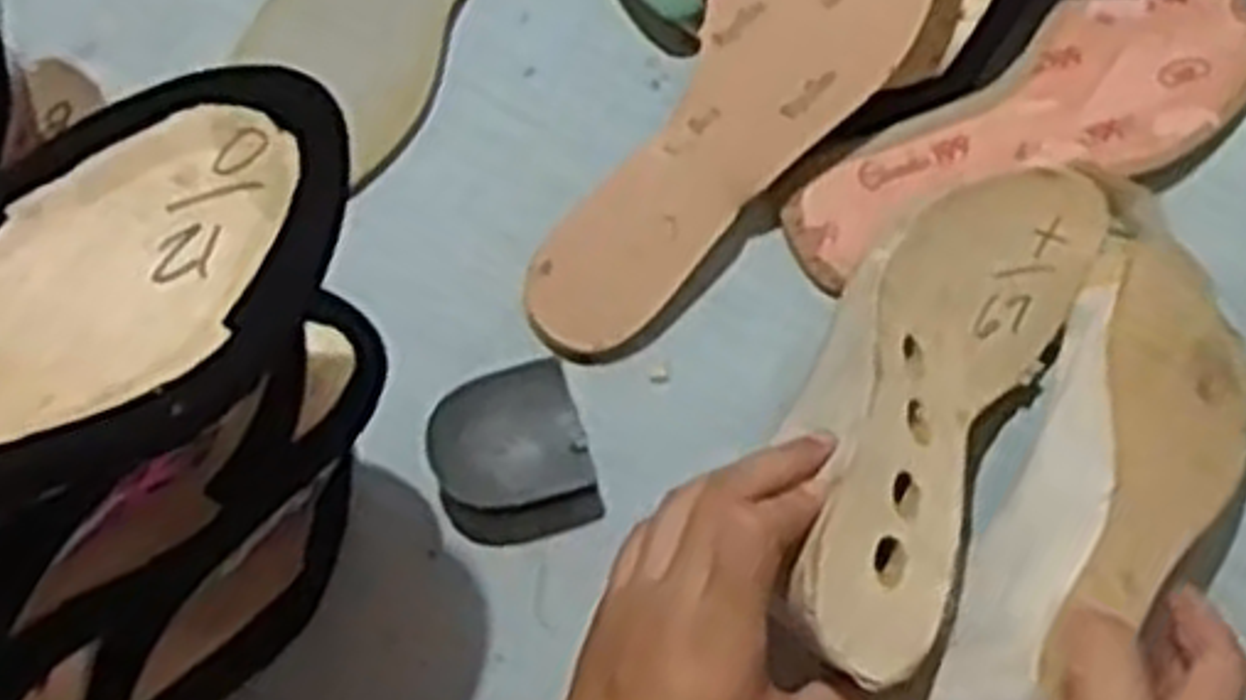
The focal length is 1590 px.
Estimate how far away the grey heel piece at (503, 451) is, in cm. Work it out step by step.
Endpoints: (482, 375), (535, 540)
Real size ≈ 6.6 cm
Size in the image = √((535 − 482)² + (540 − 375)²) = 173 px
Distance = focal length × real size ÷ size in the image = 1590 × 6.6 ÷ 173 = 60.7 cm
